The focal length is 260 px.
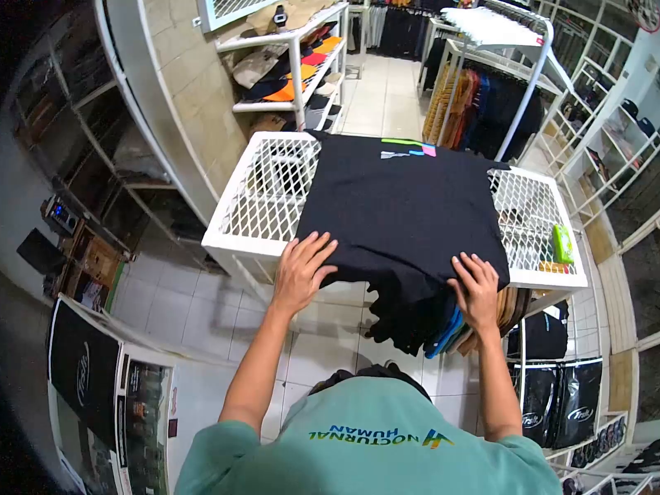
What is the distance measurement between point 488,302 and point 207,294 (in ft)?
5.297

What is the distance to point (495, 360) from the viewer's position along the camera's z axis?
0.371 m

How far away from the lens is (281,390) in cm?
128.2

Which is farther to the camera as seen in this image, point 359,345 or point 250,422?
point 359,345

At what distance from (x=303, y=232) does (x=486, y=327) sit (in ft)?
1.367

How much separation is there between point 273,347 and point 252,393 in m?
0.095

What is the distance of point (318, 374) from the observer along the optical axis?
1.322 m

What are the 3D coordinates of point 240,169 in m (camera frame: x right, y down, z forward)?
(-0.245, -0.206, 0.630)

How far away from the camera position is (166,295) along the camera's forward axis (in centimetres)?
147.4

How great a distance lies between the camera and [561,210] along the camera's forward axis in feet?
1.729

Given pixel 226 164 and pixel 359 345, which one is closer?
pixel 226 164

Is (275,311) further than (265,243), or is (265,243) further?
(265,243)

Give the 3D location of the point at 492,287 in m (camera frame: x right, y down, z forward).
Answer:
(0.316, 0.080, 0.422)

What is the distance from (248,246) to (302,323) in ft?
3.394

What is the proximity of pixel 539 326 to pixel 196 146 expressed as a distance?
1539 mm

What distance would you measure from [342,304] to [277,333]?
1068 millimetres

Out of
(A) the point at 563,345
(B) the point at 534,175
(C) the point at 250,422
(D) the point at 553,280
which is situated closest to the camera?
(C) the point at 250,422

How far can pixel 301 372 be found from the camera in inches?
52.10

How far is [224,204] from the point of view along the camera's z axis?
57.7 cm

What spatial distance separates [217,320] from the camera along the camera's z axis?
1512 millimetres

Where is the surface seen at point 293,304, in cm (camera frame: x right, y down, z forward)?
(-7.0, 10.6, 46.9)

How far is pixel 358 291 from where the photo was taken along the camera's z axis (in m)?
1.518

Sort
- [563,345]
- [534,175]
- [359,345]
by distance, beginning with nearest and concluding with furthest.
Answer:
[534,175]
[563,345]
[359,345]
